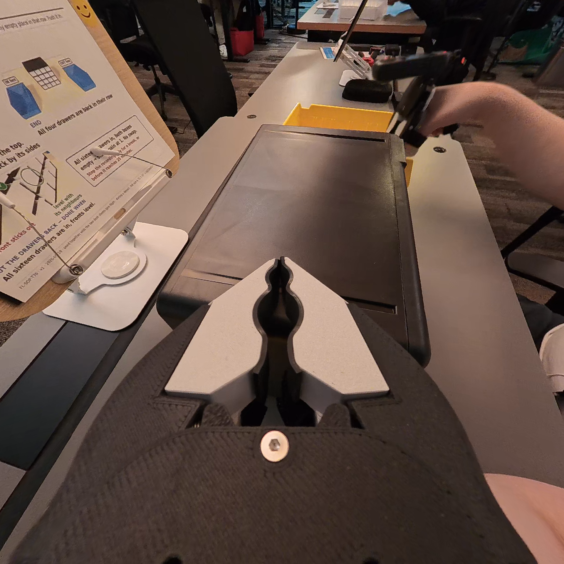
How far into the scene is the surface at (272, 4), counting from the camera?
4493 mm
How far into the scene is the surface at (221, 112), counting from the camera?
1026 mm
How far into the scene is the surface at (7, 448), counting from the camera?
275 mm
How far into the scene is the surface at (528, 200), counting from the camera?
1634 mm
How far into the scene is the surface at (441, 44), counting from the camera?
1544 mm
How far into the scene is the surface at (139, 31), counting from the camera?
2323 mm
